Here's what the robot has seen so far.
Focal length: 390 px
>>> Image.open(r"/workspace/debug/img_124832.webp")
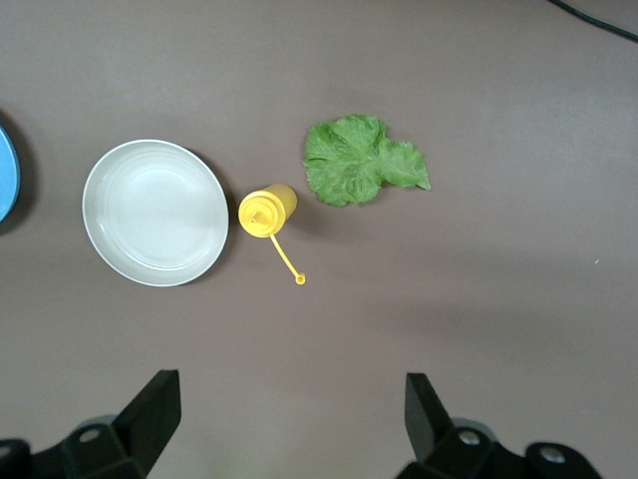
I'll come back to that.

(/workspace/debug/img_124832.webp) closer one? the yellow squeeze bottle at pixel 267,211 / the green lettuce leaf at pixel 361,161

The yellow squeeze bottle sits closer.

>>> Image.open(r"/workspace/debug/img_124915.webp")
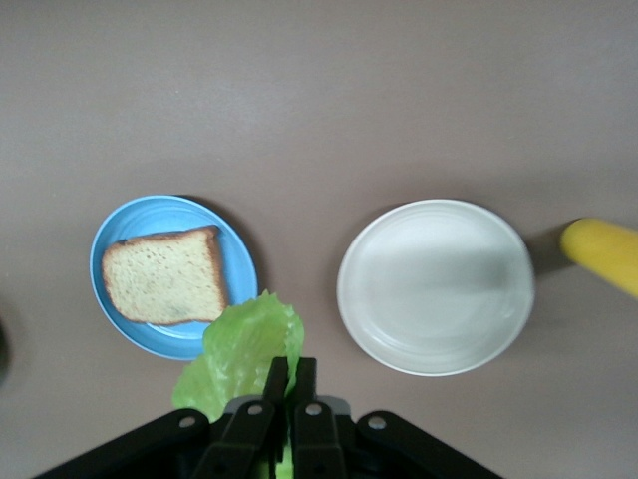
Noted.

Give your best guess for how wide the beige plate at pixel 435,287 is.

The beige plate at pixel 435,287: about 20.2 centimetres.

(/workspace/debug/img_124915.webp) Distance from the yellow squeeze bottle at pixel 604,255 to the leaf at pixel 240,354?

Looks like 32.9 centimetres.

